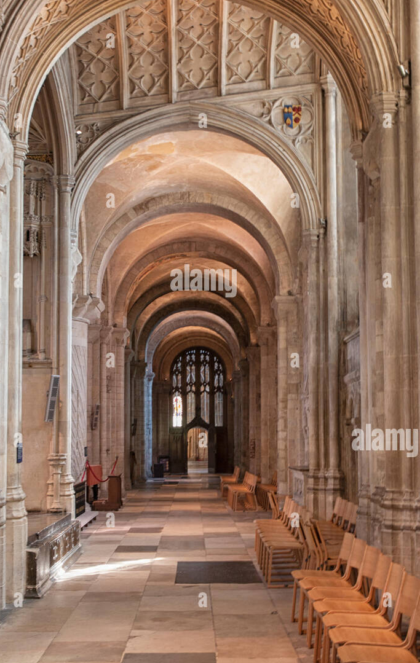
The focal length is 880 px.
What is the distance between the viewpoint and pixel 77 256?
14902 millimetres

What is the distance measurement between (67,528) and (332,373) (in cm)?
508

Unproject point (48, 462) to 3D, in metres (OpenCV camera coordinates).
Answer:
(-2.51, 2.05, 13.65)

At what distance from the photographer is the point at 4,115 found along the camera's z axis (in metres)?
9.03

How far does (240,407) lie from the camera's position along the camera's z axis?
35.4 metres

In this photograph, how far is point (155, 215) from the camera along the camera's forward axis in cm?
2139

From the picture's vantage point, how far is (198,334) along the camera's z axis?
47.5 metres

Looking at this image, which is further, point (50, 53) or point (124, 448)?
point (124, 448)

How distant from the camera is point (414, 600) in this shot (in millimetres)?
5644

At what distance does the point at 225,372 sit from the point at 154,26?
34924 millimetres

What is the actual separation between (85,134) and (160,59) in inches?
71.4

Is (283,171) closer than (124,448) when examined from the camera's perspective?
Yes

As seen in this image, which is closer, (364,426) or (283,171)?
(364,426)

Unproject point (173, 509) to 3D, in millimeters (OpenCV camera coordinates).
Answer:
(-909, 4461, 22019)

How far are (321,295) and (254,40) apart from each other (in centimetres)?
446

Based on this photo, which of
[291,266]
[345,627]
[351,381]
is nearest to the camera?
[345,627]

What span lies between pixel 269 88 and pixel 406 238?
763 centimetres

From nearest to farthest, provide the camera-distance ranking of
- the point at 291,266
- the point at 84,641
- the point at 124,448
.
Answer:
the point at 84,641
the point at 291,266
the point at 124,448

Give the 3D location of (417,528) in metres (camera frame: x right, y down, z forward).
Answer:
(1.93, 1.83, 8.23)

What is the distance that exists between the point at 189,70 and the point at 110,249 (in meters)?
5.61

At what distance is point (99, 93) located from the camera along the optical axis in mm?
15021

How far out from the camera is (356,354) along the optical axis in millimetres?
13052

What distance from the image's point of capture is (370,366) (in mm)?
9463
